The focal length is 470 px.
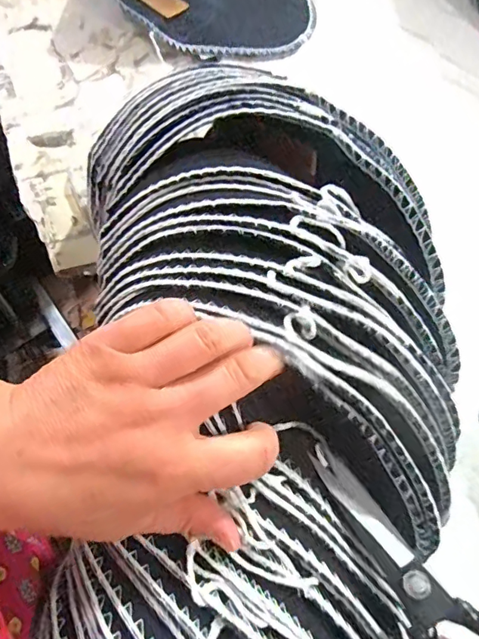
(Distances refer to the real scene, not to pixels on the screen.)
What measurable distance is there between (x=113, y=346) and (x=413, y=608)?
0.616 ft

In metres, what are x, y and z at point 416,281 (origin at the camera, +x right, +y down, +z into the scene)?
(0.094, -0.019, 0.280)

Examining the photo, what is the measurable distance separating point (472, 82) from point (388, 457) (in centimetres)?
45.7

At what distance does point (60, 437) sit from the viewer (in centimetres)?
18.8

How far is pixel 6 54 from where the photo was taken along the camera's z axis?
48.4 centimetres

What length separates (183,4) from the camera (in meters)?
0.510

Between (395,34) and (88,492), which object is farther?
(395,34)

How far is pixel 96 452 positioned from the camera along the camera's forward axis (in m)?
0.189

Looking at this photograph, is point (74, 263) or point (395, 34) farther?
point (395, 34)

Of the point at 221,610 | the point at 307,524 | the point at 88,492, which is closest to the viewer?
the point at 88,492

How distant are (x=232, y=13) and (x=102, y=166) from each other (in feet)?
0.915

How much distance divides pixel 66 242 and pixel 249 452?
1.046 feet

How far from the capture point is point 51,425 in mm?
189

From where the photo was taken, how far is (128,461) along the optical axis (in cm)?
19.2

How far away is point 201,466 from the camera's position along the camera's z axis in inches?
7.99

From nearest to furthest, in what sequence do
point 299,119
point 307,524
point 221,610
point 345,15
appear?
1. point 221,610
2. point 307,524
3. point 299,119
4. point 345,15

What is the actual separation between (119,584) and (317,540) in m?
0.102

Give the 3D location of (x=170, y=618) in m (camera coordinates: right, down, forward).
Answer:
(-0.034, 0.144, 0.217)

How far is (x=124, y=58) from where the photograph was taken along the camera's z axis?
0.507 m

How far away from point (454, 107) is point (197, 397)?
47.9 cm

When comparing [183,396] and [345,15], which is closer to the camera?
[183,396]

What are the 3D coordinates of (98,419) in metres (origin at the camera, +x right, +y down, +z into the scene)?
(-0.061, 0.043, 0.192)

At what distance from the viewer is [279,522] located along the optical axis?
240mm
